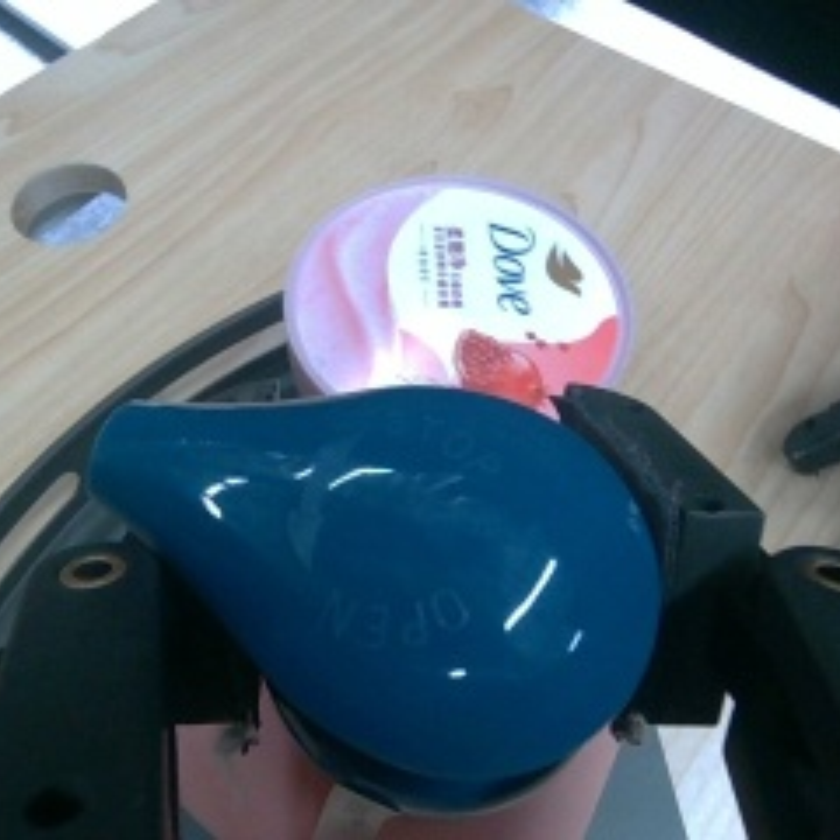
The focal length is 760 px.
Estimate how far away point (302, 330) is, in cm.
20.6
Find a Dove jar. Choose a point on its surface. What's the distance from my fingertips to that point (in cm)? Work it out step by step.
Where the fingertips would meet: pixel (415, 471), depth ≈ 11.4 cm
Dove jar: pixel (456, 288), depth ≈ 21.2 cm
Forward = object depth - fingertip depth = 21.2 - 11.4 = 9.8 cm
Right of the fingertips ≈ 2.0 cm
Down from the fingertips ≈ -4.4 cm
Total distance = sqrt(forward^2 + right^2 + down^2) = sqrt(9.8^2 + 2.0^2 + (-4.4)^2) = 10.9 cm
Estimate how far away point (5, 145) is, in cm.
35.2
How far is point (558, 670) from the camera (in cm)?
6.6
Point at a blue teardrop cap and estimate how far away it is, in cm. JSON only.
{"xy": [397, 530], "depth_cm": 7.0}
